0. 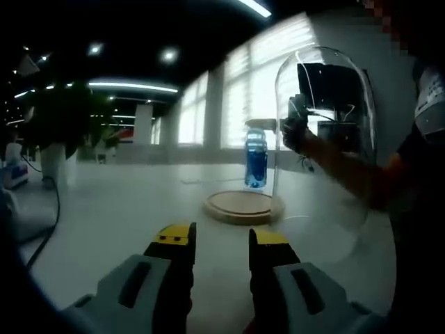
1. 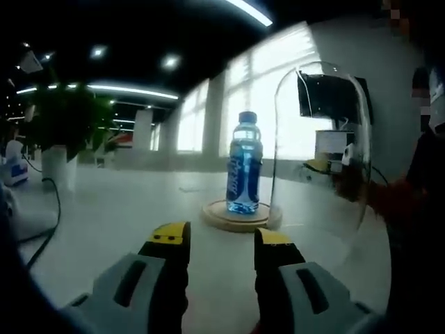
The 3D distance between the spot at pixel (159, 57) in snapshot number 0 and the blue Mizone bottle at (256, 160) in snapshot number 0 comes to 343 cm.
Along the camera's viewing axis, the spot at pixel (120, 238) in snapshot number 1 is 15 cm out.
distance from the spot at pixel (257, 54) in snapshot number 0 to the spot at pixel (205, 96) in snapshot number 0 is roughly 164 cm
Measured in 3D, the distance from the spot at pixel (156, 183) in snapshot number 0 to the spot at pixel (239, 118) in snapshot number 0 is 198 cm.
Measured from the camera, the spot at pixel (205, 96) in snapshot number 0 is 317 cm away.
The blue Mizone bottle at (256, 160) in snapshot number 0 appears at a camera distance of 45 cm.
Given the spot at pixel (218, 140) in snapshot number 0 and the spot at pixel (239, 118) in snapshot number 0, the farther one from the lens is the spot at pixel (218, 140) in snapshot number 0.
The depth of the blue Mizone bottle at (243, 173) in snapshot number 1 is 28 cm.
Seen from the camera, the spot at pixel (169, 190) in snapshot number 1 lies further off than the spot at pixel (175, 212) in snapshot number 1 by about 20 cm.
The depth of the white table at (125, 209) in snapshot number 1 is 26 cm.
